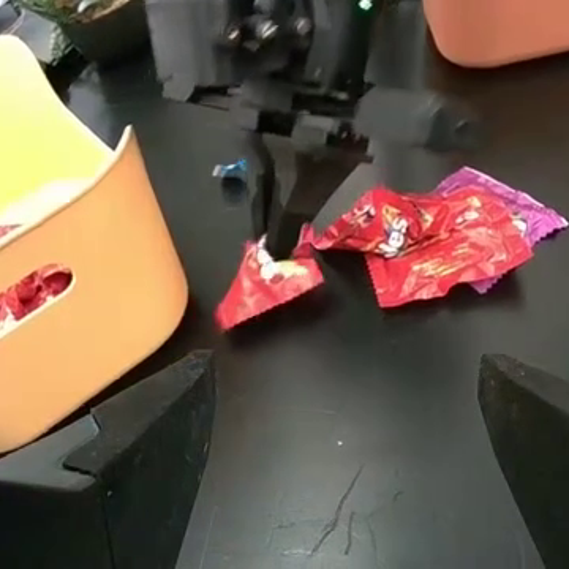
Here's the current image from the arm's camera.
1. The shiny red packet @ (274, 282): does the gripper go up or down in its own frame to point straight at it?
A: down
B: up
A
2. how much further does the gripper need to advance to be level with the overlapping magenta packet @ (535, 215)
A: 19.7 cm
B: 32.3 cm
A
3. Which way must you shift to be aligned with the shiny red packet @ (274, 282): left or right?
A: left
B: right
A
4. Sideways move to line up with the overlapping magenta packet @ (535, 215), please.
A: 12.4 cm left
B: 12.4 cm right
B
